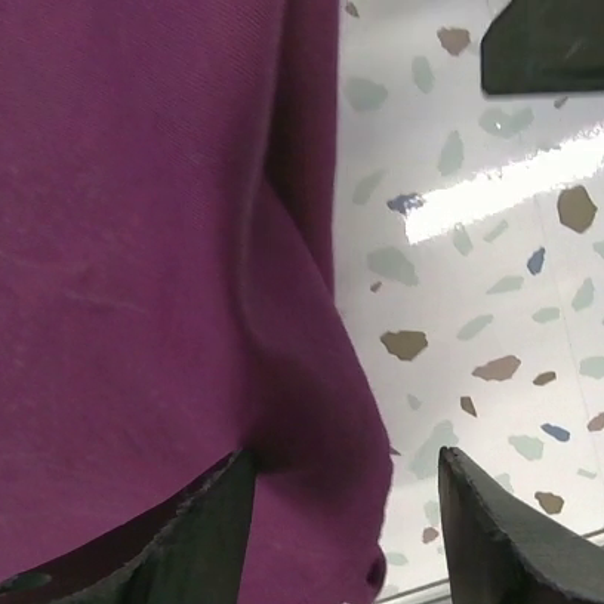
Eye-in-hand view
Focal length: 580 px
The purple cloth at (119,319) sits 7.2 centimeters from the gripper's fingertips.
